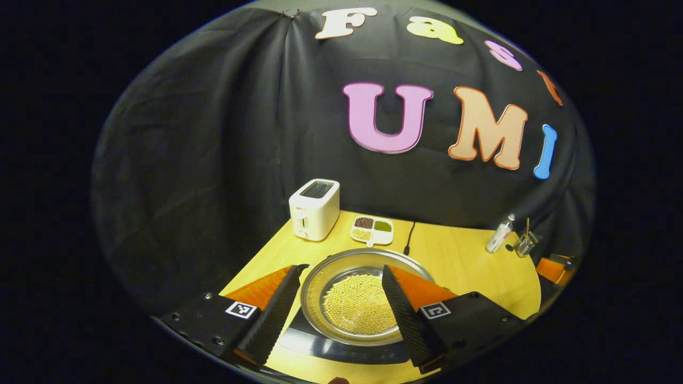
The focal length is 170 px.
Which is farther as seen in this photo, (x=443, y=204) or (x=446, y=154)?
(x=443, y=204)

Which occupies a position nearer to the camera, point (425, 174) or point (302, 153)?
point (425, 174)

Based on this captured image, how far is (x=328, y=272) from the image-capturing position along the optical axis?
1.088 ft

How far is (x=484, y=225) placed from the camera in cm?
57.0

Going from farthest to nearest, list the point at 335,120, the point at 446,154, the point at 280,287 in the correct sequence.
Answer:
the point at 335,120 → the point at 446,154 → the point at 280,287

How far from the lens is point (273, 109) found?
613 mm

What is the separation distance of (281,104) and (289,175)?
0.372m

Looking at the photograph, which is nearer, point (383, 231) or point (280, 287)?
point (280, 287)

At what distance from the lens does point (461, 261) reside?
0.443m

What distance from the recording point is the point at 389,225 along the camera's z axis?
2.096ft

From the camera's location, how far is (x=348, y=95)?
0.521 meters

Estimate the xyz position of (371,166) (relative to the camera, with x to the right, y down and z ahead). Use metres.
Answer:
(0.111, -0.120, 0.626)

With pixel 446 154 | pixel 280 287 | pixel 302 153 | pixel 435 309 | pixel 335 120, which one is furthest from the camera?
pixel 302 153

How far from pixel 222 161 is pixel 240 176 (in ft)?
0.388

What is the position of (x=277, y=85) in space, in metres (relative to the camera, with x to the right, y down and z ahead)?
(-0.283, -0.543, 0.557)

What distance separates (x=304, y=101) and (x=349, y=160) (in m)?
0.337

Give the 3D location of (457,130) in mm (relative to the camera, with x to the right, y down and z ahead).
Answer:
(396, -251, 448)

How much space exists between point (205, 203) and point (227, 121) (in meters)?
0.326

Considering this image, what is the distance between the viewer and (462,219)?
1.950 feet

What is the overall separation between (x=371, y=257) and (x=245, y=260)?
24.23 inches

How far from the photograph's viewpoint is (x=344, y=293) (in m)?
0.319

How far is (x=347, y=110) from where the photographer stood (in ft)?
1.820

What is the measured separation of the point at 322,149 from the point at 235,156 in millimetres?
346
